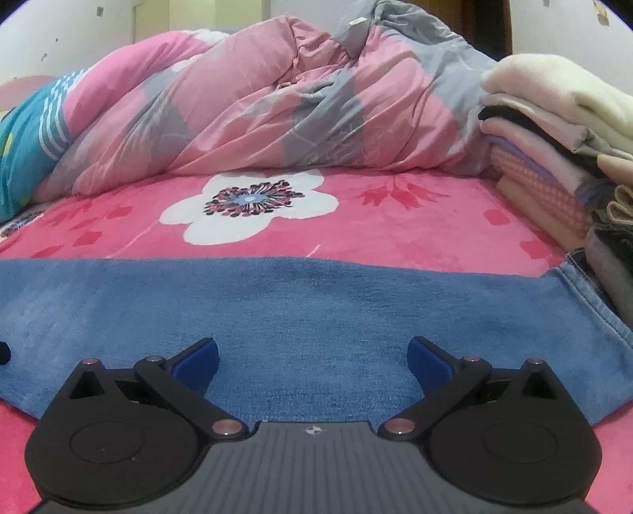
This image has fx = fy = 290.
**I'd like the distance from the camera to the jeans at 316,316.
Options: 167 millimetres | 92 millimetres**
167 millimetres

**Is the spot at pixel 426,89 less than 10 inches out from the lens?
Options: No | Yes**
No

